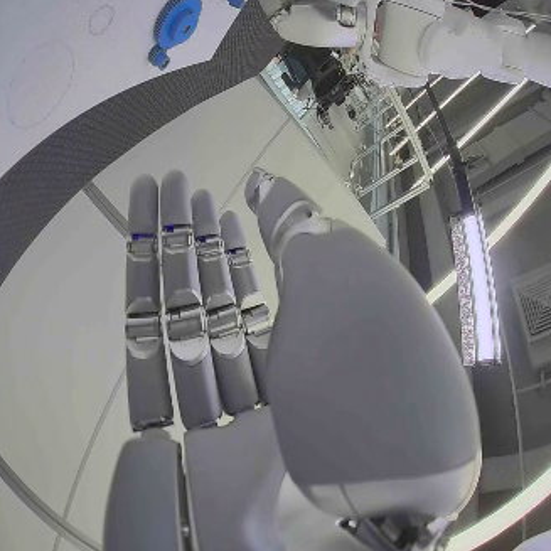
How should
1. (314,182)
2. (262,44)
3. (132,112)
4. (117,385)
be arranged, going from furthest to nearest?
(314,182) → (117,385) → (262,44) → (132,112)

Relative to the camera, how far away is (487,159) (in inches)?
97.65

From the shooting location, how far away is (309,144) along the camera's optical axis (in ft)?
4.31

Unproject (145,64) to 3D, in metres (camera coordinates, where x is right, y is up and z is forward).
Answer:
(-0.166, 0.204, 0.212)

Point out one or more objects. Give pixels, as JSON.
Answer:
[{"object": "gear", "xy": [177, 19]}]

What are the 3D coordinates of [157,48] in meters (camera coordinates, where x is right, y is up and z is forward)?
(-0.145, 0.210, 0.198)

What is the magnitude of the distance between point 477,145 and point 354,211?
359.1 centimetres

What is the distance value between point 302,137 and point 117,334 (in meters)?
1.41

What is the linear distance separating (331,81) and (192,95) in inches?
74.74

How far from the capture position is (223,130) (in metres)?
1.20

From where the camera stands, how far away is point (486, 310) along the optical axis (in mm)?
443

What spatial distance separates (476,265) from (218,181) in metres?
1.25

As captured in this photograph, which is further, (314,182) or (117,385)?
(314,182)

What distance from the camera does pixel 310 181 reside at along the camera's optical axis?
52.94 inches

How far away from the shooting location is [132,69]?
0.651 feet

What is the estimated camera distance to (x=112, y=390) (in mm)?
984

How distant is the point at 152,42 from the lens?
7.46 inches

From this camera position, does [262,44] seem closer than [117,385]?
Yes
